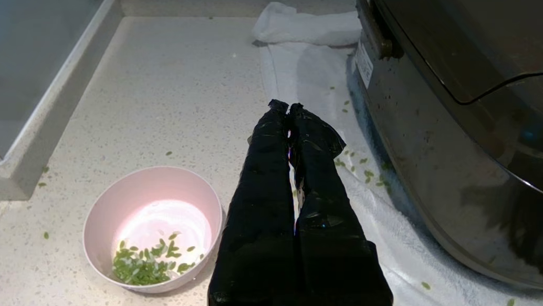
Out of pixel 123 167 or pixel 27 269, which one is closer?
pixel 27 269

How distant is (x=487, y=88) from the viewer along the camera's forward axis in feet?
0.71

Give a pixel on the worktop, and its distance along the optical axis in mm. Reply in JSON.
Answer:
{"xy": [167, 88], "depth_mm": 480}

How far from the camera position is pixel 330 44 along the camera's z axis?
557mm

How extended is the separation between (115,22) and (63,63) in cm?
17.6

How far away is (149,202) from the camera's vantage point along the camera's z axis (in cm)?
34.3

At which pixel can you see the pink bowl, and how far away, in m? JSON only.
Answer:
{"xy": [152, 228], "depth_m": 0.332}

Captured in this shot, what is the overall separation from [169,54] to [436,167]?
426 millimetres

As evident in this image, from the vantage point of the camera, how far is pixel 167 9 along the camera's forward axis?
61.3 centimetres

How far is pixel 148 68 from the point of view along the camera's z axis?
0.51 meters

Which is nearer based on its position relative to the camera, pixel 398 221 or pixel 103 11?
pixel 398 221

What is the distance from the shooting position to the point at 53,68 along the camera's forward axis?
16.26 inches

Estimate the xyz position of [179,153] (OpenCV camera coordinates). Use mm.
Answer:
(-109, 1, 400)

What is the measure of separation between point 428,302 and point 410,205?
0.10 m

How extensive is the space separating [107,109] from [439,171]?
0.40 meters

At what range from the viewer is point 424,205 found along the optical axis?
0.31 meters

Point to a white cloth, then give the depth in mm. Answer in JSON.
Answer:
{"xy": [306, 28], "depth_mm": 565}

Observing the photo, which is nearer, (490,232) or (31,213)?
(490,232)

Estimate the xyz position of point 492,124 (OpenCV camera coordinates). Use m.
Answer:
(0.135, -0.018, 0.214)

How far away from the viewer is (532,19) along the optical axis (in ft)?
0.75
